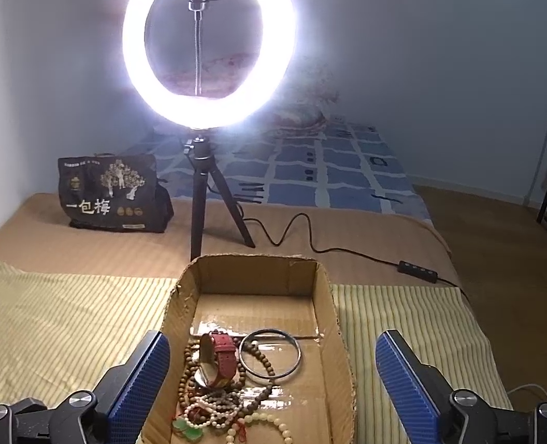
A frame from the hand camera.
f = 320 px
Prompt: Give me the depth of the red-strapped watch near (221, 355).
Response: 27.1 cm.

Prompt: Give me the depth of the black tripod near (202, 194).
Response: 46.0 cm.

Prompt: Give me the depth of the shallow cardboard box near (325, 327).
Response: 34.2 cm.

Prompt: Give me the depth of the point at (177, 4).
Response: 34.9 cm.

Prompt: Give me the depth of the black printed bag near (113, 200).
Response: 54.8 cm.

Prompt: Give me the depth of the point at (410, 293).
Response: 43.4 cm.

